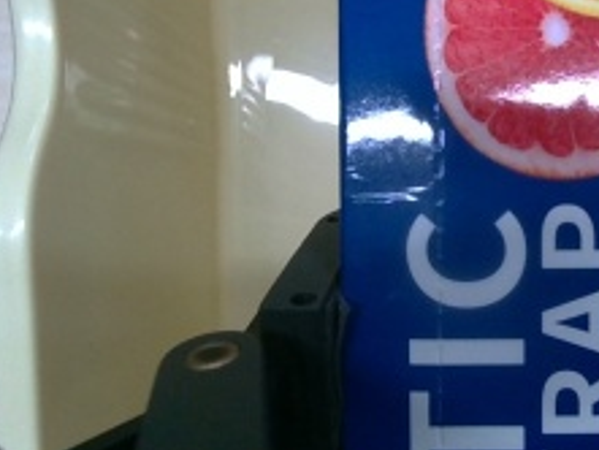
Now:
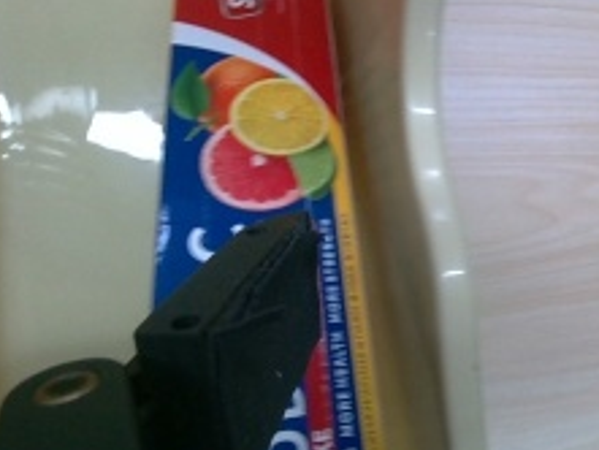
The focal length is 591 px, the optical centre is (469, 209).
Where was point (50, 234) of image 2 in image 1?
[259, 164]
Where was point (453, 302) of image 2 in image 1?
out of view
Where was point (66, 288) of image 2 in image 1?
[269, 211]
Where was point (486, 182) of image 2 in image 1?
out of view
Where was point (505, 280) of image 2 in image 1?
out of view
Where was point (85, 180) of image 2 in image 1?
[289, 119]
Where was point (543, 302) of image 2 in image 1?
out of view
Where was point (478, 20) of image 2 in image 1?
out of view
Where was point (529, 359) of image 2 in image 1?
out of view
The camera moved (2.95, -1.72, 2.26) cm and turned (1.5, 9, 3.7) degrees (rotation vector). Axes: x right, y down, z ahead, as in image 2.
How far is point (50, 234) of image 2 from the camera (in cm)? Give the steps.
Same point in image 1: (259, 164)
Lens distortion: small
Corrected for the turn = (259, 164) rotated by (-1.5, -9, -3.7) degrees = (146, 195)
Disparity in x = 146 - 50 = 96 px
Pixels from centre = 146 - 469 = -323 px
Depth = (focal length * move right - pixels from centre * move ahead) / disparity = (591 * 2.95 - (-323) * 2.26) / 96 = (1743.45 - (-729.98)) / 96 = 2473.43 / 96 = 25.8 cm
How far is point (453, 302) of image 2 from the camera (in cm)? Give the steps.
Same point in image 1: out of view, so can't triangulate
Depth ~ 14.8 cm
